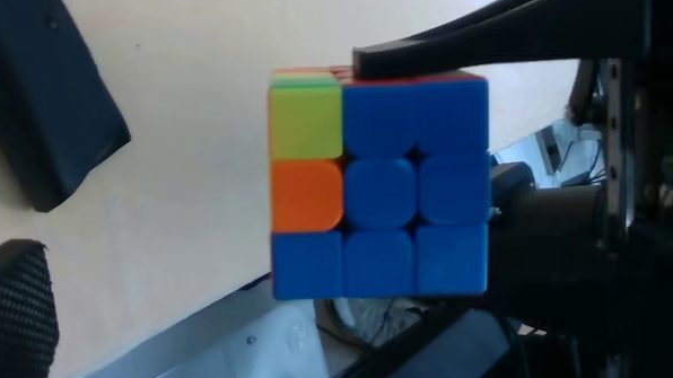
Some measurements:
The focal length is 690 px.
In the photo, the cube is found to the right of the gripper.
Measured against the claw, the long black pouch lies left.
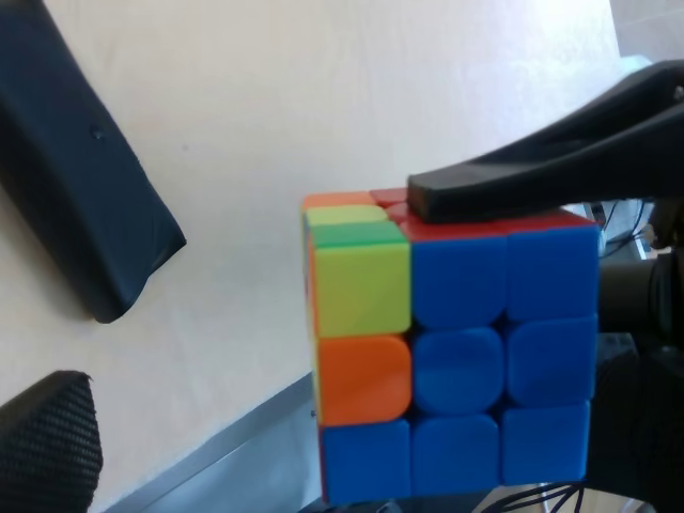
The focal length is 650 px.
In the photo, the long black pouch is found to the left of the gripper.
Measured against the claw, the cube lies right.
